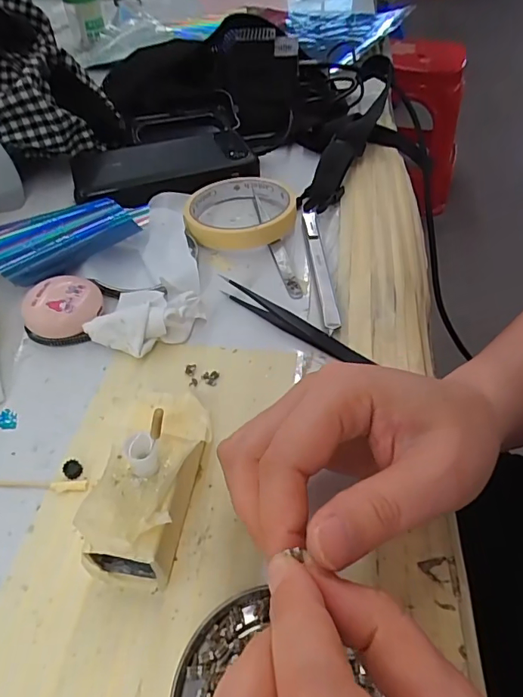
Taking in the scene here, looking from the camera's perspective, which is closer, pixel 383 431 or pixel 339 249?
pixel 383 431

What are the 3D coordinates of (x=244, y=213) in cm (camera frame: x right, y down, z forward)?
(-1.4, -11.2, 39.7)

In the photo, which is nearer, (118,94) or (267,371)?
(267,371)

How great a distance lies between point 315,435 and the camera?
16.6 cm

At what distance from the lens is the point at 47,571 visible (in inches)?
8.32

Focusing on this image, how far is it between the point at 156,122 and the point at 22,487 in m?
0.393

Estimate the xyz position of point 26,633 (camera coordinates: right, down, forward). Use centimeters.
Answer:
(-9.6, 11.7, 19.5)

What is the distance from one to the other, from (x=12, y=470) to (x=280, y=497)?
0.528 ft

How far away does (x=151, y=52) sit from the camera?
520 mm

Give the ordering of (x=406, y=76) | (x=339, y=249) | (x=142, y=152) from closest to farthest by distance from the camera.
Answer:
1. (x=339, y=249)
2. (x=142, y=152)
3. (x=406, y=76)

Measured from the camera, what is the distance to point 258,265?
35.4cm

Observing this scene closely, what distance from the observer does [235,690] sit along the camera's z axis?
0.368 ft

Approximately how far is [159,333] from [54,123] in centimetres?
23.7

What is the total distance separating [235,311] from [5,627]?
0.209m

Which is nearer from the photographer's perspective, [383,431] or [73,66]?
[383,431]

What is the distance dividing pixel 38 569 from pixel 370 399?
0.165 m

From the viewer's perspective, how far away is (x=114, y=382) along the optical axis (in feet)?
0.920

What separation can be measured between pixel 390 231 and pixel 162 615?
29.9 cm

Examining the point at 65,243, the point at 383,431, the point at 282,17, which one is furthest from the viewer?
the point at 282,17

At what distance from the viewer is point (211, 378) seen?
0.282m

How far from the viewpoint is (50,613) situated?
0.656 feet

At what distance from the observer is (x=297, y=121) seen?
0.471 metres

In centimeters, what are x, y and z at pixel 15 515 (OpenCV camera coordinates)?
(-11.8, 8.0, 22.9)
